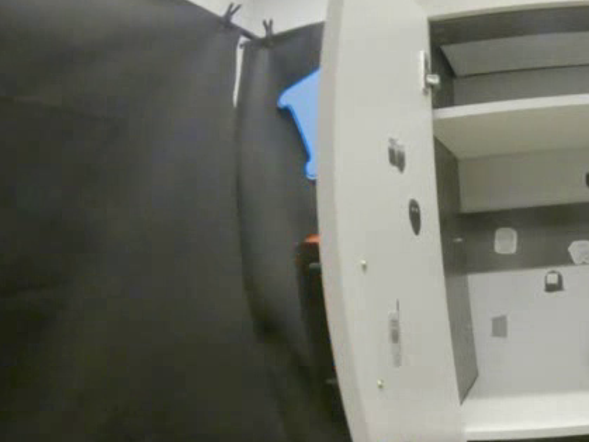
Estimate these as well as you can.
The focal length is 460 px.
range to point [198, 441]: 89.7 cm
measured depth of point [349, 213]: 30.2 cm
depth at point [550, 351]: 63.7 cm
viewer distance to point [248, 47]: 126.9 cm
